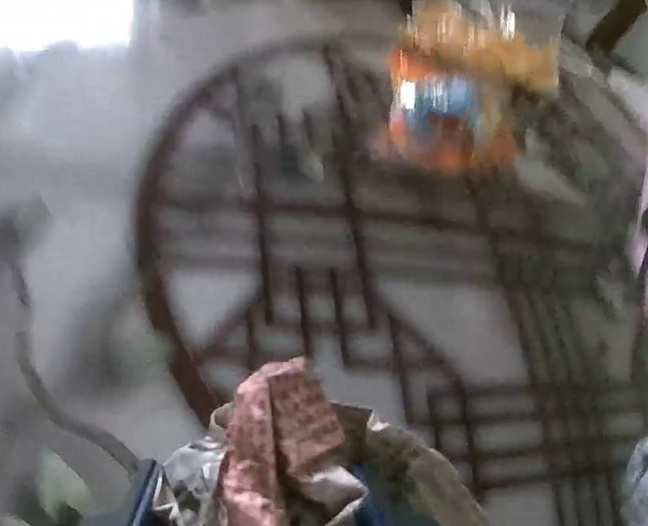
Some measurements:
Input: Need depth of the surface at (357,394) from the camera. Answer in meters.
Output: 0.209
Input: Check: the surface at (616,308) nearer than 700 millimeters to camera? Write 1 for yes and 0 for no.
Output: 1
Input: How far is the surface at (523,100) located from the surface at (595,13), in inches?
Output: 17.6
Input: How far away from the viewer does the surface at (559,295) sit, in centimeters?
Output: 28.2
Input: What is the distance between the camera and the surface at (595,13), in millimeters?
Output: 655
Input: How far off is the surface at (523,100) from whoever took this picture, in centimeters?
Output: 42.0
